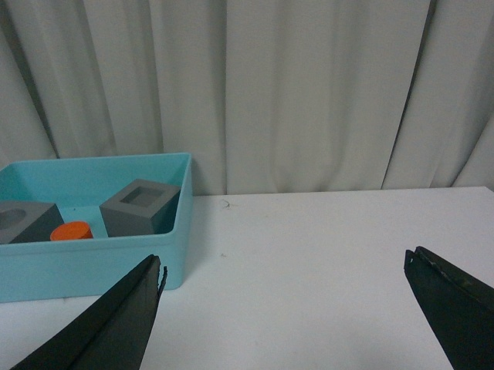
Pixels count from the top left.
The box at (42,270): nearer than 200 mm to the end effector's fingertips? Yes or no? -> No
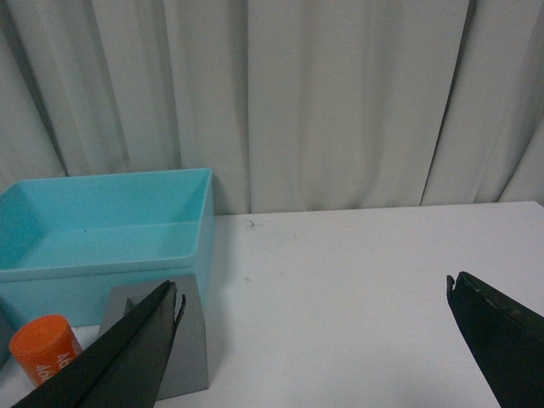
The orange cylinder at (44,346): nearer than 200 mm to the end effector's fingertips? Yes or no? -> No
